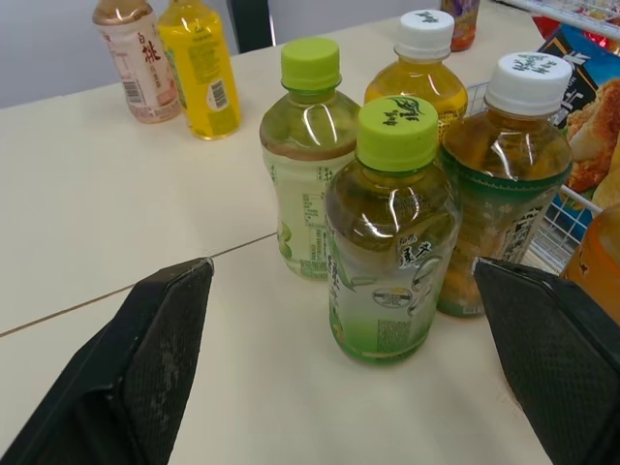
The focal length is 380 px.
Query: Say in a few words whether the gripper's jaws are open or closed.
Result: They are open
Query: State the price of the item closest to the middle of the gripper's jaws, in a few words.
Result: Can't tell from the photo
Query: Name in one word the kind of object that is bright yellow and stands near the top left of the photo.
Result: Bottle
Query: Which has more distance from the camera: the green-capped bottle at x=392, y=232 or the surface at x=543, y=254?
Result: The surface at x=543, y=254 is the farther one.
